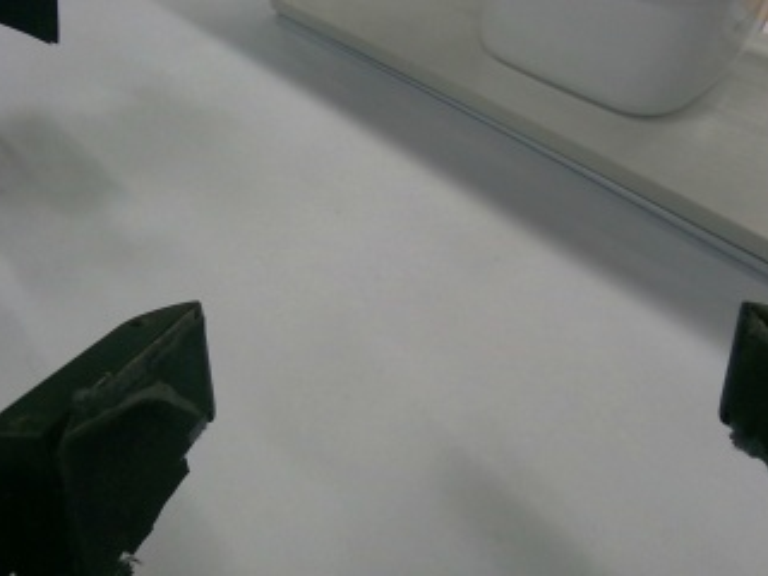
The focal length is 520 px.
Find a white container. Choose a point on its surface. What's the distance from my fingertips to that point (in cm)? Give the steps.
Where the fingertips would meet: pixel (460, 318), depth ~ 11.2 cm
White container: pixel (634, 54), depth ~ 21.7 cm
Ahead = object depth - fingertip depth = 21.7 - 11.2 = 10.5 cm
Right of the fingertips ~ 8.1 cm
Down from the fingertips ~ -10.4 cm
Distance = sqrt(ahead**2 + right**2 + down**2) = sqrt(10.5**2 + 8.1**2 + (-10.4)**2) = 16.9 cm
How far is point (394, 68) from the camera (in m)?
0.291
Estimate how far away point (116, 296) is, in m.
0.210
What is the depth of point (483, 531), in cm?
15.1
